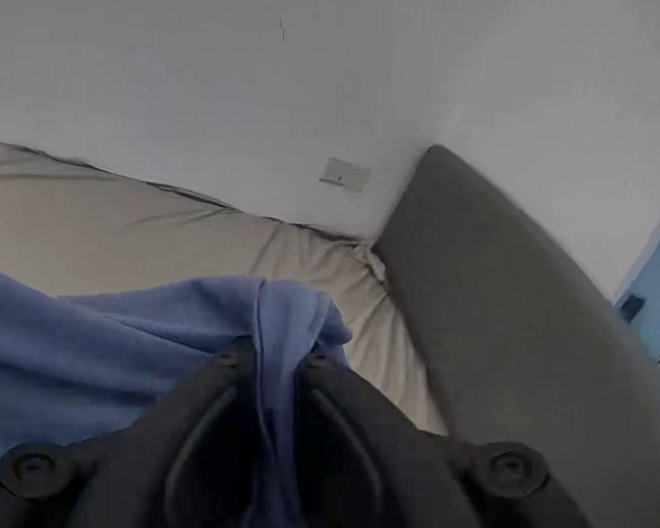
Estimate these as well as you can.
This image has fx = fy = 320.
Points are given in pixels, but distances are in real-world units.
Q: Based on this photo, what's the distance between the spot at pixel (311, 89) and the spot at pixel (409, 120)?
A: 37.4 centimeters
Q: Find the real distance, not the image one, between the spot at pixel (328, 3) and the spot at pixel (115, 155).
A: 90.2 centimeters
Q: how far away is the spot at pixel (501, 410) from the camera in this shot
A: 63.9 centimeters
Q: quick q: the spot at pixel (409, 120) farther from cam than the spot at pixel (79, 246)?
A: Yes
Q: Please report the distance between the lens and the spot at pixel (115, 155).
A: 90.4 centimeters
